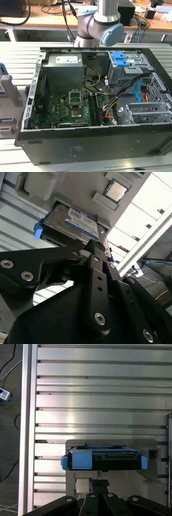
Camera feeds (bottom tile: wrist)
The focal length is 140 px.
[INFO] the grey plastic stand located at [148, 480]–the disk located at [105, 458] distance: 3.1 inches.
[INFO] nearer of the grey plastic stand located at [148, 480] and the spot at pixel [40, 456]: The grey plastic stand located at [148, 480].
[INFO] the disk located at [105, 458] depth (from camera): 7.5 inches.
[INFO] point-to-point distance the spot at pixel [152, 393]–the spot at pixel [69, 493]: 12.3 inches.
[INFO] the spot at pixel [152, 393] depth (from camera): 13.7 inches.
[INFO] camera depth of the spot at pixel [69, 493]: 13.0 inches.
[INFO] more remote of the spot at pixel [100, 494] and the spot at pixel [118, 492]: The spot at pixel [118, 492].
